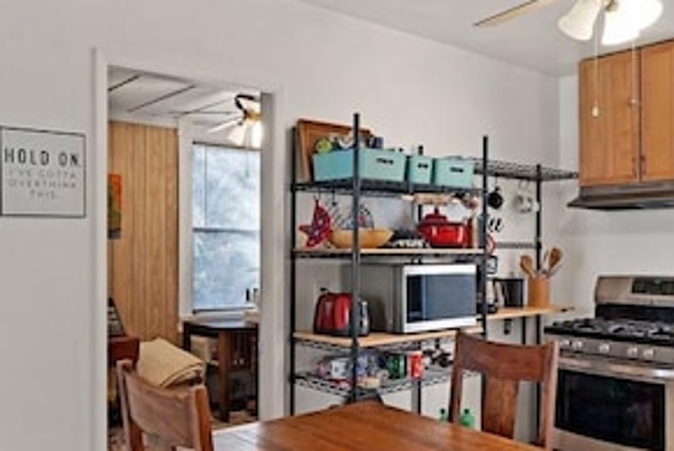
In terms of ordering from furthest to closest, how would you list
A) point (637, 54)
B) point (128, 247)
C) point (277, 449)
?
point (128, 247) > point (637, 54) > point (277, 449)

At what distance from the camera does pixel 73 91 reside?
2.60 meters

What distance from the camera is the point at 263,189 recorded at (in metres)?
3.28

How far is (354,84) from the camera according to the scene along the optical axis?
3588mm

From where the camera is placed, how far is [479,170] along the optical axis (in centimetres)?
400

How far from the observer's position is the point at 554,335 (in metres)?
4.06

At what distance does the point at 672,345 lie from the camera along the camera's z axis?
3474mm

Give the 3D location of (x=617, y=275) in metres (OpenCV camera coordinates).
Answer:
(1.79, 0.33, 4.45)

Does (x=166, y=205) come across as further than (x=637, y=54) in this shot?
Yes

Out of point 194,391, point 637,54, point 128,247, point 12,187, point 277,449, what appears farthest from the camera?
point 128,247

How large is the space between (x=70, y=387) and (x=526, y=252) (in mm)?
3053

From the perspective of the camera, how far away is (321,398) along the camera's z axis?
3346mm

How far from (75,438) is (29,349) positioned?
0.40 m

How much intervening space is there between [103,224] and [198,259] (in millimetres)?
3518

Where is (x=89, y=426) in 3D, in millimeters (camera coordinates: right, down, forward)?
(-970, 789, 2597)

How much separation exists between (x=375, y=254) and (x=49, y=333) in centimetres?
146

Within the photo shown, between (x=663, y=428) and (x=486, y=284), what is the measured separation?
1.14m

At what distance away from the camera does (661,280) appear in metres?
4.20

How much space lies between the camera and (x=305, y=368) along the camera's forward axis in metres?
3.33

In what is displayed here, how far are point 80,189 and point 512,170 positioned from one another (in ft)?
8.58

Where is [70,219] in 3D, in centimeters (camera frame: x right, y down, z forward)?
(-102, -2, 258)

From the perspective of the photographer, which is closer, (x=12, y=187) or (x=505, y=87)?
(x=12, y=187)

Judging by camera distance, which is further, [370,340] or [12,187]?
[370,340]
